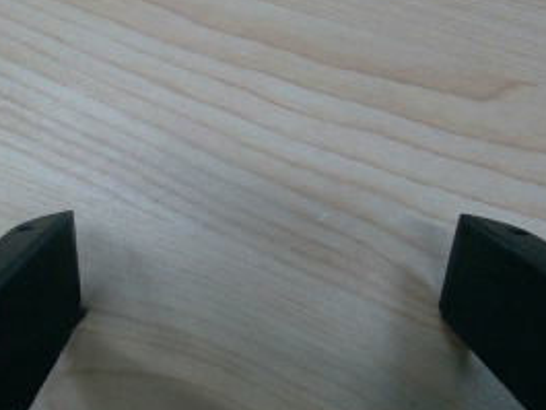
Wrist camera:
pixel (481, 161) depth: 13 cm.
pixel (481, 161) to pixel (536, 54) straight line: 5 cm.
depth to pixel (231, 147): 12 cm.
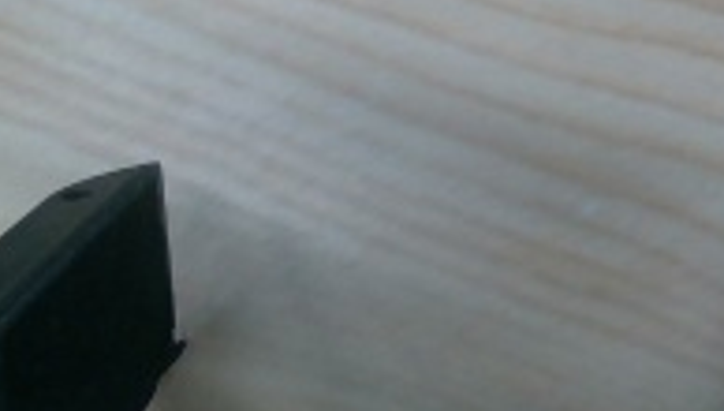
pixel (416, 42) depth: 12 cm.
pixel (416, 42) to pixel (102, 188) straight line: 6 cm.
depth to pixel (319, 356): 10 cm.
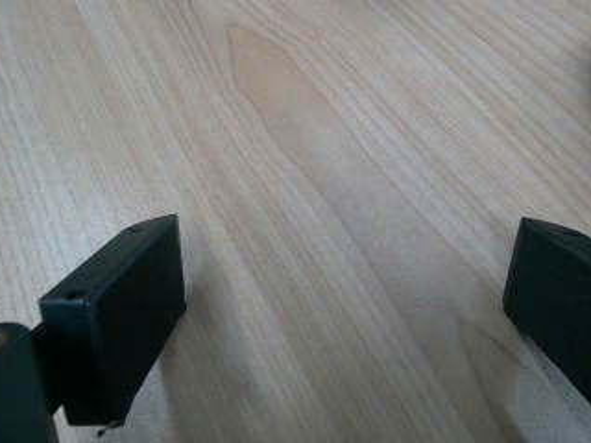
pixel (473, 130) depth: 12 cm.
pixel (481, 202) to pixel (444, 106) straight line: 4 cm.
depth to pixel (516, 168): 12 cm.
